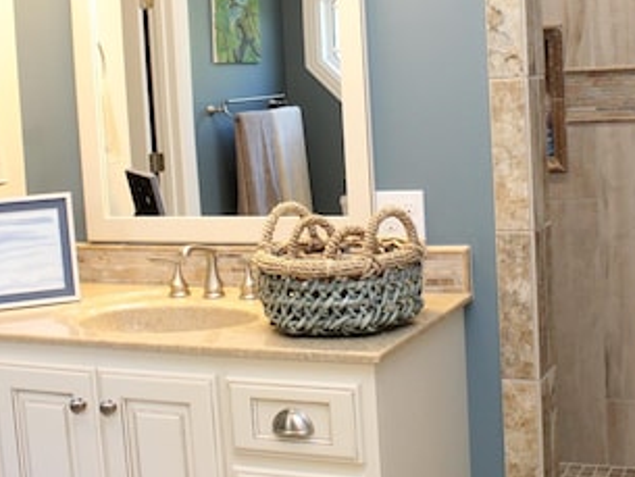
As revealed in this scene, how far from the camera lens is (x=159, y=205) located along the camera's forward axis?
291 cm

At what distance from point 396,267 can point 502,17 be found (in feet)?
1.97

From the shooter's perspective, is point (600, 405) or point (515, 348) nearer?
point (515, 348)

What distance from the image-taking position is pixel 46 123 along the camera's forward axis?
3.04 m

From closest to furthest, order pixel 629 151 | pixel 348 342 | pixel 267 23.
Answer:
pixel 348 342
pixel 267 23
pixel 629 151

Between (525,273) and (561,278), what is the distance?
1.36 m

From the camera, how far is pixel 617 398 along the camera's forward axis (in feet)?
12.5

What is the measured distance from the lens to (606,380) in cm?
382

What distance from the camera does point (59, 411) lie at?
8.22 ft

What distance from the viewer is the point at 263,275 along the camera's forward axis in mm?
2327

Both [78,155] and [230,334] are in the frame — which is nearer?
[230,334]

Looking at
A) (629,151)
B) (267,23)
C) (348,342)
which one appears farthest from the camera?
(629,151)

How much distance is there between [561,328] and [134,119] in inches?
65.3

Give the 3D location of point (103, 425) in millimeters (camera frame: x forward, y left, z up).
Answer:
(2456, 431, -376)

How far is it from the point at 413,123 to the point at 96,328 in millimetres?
842

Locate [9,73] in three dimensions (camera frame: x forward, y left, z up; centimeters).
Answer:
(302, 78, 42)

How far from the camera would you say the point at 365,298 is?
7.35ft

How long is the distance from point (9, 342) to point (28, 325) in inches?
2.7

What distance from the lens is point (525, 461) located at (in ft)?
8.43

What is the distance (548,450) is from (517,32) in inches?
35.8

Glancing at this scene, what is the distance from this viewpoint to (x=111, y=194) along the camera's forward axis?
2967mm

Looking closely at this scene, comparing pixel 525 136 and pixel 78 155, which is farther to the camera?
pixel 78 155

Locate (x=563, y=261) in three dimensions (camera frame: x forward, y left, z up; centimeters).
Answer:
(379, -79, -7)
